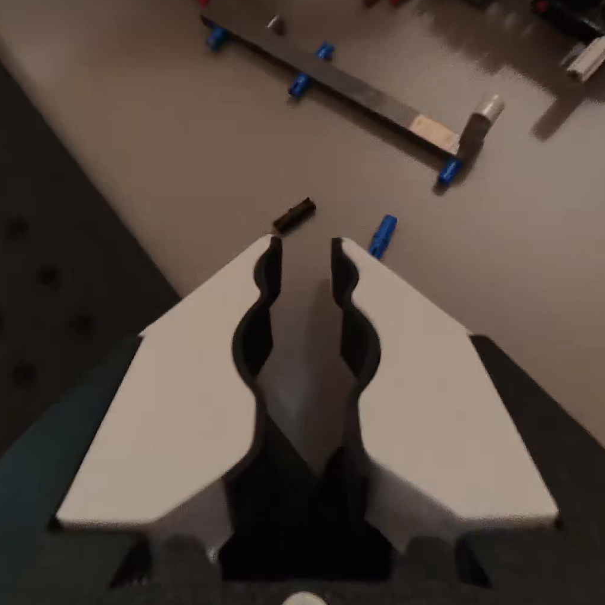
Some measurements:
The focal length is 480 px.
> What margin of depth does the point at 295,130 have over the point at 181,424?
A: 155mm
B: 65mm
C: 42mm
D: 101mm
D
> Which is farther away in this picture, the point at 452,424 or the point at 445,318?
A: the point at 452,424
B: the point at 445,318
B
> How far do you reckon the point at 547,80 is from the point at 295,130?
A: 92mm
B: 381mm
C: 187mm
A
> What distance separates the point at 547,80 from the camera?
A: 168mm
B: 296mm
A
